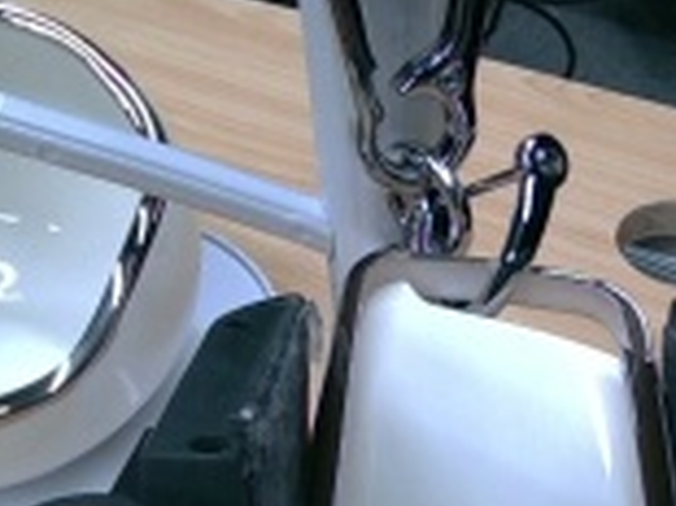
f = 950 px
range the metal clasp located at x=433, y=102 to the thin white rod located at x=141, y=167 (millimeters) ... 43
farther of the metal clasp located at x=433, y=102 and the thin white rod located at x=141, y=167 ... thin white rod
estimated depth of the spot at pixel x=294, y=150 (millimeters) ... 411
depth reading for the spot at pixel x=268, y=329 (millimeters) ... 96
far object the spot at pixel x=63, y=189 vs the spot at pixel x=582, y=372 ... spot at pixel x=63, y=189
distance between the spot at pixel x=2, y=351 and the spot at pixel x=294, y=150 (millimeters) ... 160
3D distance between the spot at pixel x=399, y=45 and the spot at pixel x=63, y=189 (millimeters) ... 197
